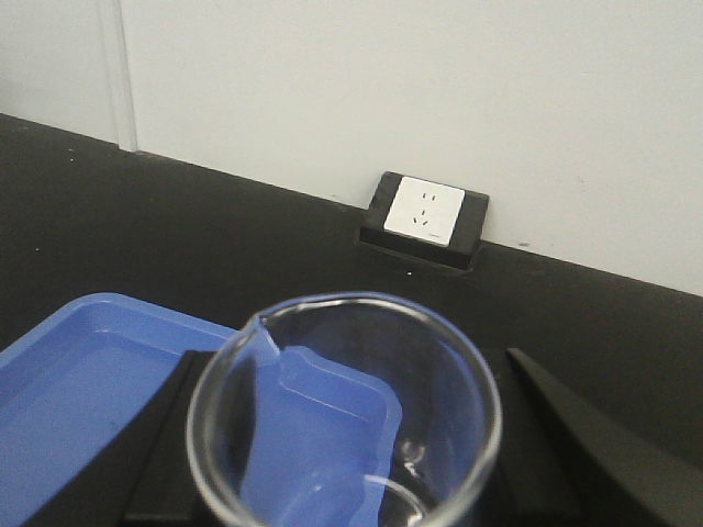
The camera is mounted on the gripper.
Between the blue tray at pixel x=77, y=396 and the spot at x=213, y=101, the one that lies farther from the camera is the spot at x=213, y=101.
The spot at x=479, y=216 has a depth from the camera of twenty-seven inches.
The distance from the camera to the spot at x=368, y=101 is twenty-eight inches.
